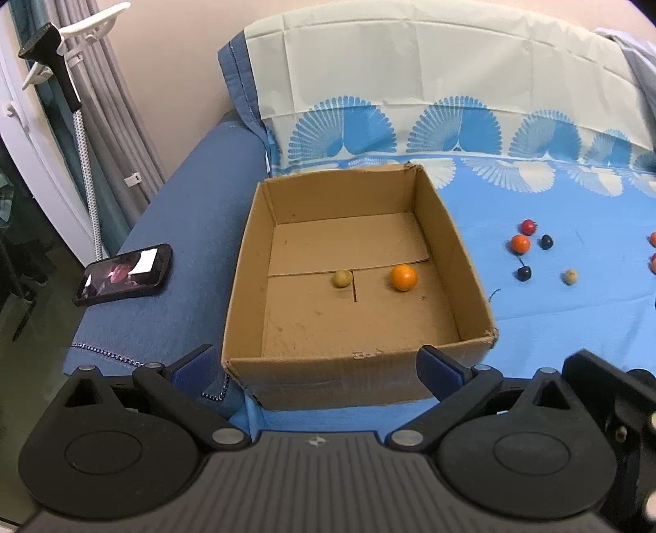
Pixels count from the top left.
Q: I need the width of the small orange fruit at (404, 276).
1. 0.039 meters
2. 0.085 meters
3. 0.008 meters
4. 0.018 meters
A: 1. 0.039 meters
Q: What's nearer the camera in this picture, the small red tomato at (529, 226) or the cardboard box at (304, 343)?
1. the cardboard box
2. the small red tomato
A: 1. the cardboard box
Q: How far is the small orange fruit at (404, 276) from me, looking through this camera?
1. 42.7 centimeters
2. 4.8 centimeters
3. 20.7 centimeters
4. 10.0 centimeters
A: 1. 42.7 centimeters
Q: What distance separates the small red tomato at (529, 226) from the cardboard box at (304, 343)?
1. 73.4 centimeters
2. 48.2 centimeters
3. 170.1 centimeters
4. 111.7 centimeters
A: 2. 48.2 centimeters
